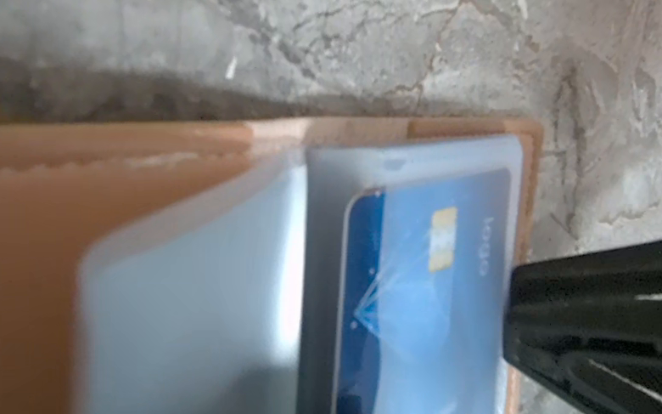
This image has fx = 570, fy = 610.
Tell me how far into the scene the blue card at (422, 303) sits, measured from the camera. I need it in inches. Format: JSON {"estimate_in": 4.4}
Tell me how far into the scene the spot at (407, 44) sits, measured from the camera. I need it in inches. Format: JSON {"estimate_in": 4.4}
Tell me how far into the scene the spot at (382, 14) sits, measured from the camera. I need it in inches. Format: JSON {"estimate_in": 4.2}
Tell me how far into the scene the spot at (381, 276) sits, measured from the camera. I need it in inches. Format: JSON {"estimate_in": 3.9}
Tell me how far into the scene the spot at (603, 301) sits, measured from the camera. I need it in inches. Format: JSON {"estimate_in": 5.0}
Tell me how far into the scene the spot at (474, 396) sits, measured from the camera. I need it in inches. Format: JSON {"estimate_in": 5.2}
